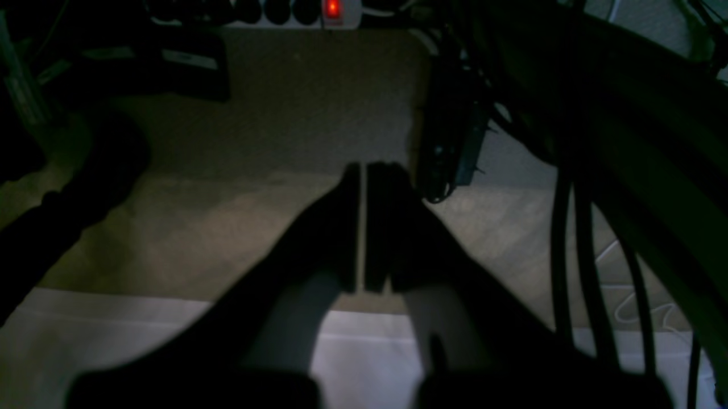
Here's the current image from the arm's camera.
Judging by eye, the surface at column 180, row 253 is 87.8 centimeters from the camera.
Relative to the camera, the surface at column 82, row 255 sits at a depth of 91.4 centimeters.
From the lens, the surface at column 144, row 235 is about 84.2 centimeters away.
The camera is separated from the surface at column 199, row 193 by 73.3 centimeters.
Taking depth into account, the surface at column 82, row 255 and the surface at column 199, row 193 are 52.2 centimeters apart.
Measured in 3D, the distance from the surface at column 154, row 315 to the surface at column 375, row 329 is 65.5 centimeters.
